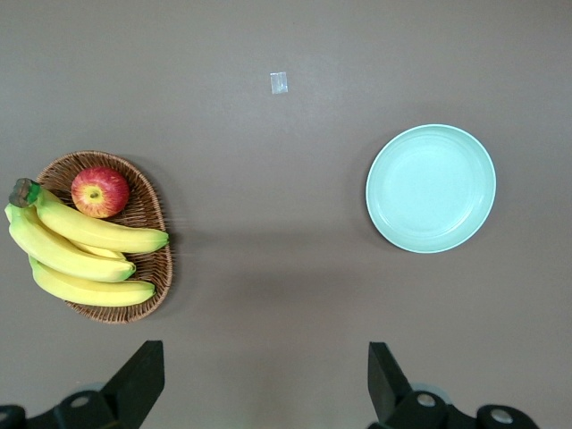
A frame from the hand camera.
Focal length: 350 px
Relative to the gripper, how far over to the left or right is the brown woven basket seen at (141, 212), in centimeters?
Approximately 22.1 cm to the left.
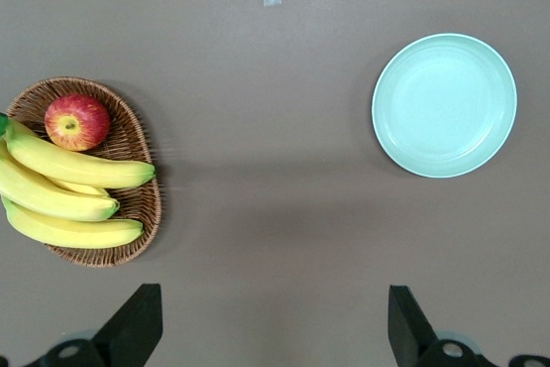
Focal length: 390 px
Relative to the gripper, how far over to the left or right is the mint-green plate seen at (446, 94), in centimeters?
Approximately 21.3 cm to the right.
